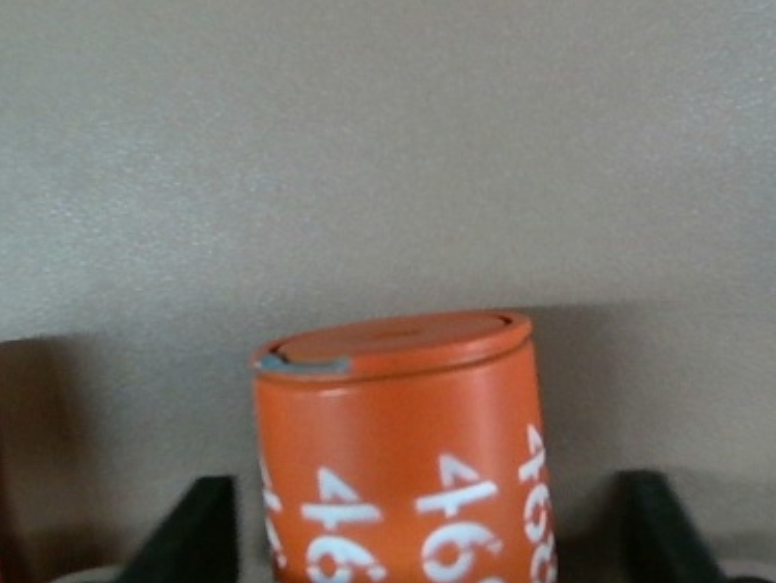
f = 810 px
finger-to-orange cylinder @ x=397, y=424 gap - 0.062 metres
